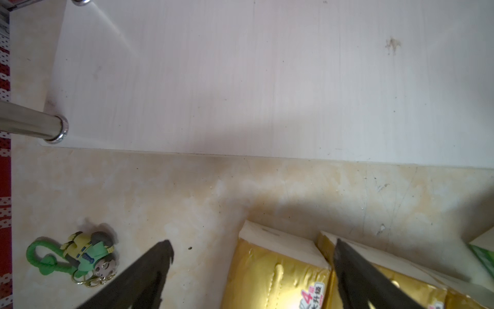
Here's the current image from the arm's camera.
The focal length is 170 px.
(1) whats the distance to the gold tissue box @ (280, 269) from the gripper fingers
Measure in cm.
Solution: about 6.9 centimetres
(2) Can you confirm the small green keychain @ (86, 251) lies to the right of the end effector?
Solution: no
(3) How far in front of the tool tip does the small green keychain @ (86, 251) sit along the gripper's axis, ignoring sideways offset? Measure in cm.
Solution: about 7.9 centimetres
